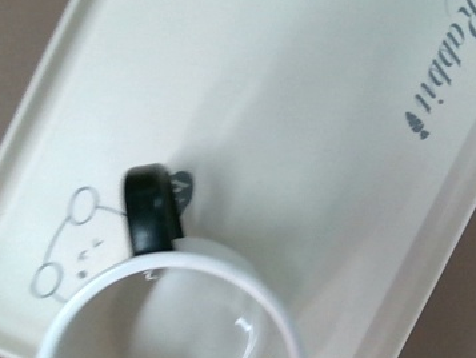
Guess how far the cream tray at (291, 80) is from the lens.
Answer:
10.6 inches
please estimate depth for pixel (389, 262)
Answer:
10.7 inches
What distance is pixel (312, 32) from the camera at?
Answer:
10.6 inches
camera to pixel (223, 210) distance pls
Answer:
10.4 inches
Any idea how far the cream tray at (291, 80) is from pixel (312, 32)?
Answer:
1.1 inches
How far apart, point to point, are pixel (223, 210) and pixel (275, 203)?
Answer:
1.1 inches
